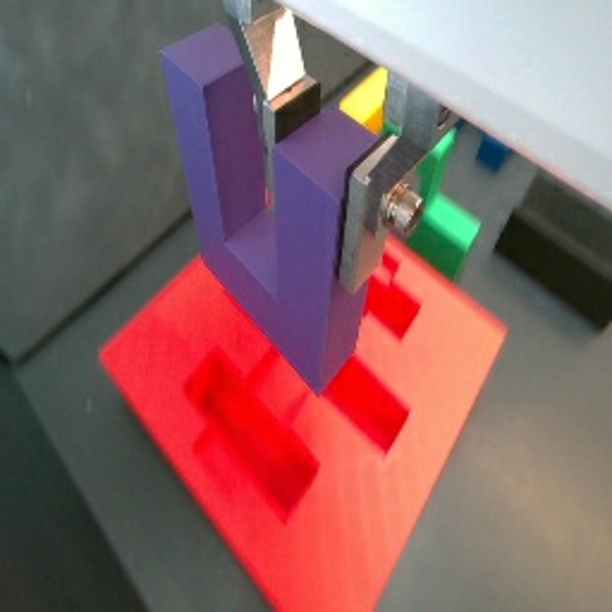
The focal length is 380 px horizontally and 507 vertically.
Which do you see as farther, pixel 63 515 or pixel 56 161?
pixel 56 161

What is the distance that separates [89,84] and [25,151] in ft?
0.246

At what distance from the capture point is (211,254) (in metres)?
0.217

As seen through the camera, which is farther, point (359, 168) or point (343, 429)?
point (343, 429)

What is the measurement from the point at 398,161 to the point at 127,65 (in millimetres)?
362

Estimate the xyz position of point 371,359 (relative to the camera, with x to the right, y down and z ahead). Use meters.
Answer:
(0.056, 0.029, 0.288)

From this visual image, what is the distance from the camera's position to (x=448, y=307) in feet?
1.025

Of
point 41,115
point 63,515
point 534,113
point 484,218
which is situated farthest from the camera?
point 484,218

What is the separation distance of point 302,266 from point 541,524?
0.897ft

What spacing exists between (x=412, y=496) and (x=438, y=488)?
0.069 metres

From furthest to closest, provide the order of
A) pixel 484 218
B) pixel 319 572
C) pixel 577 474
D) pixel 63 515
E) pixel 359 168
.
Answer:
pixel 484 218, pixel 577 474, pixel 63 515, pixel 319 572, pixel 359 168

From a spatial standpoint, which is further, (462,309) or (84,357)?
(84,357)

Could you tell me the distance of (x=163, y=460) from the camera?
302 millimetres

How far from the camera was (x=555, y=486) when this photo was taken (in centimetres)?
30.3

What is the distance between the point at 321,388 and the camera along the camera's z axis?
0.626 ft

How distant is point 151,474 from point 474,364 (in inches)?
10.32

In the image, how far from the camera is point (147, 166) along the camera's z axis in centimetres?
38.8

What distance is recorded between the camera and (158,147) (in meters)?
0.394

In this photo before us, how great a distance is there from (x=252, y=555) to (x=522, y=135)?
22.3 centimetres

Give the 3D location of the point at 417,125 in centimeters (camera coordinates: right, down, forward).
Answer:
(3.4, -4.0, 10.7)

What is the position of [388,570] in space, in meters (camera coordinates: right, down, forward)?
(0.054, 0.119, 0.225)

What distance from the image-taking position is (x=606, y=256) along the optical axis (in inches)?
15.58

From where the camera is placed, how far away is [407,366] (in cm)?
28.7
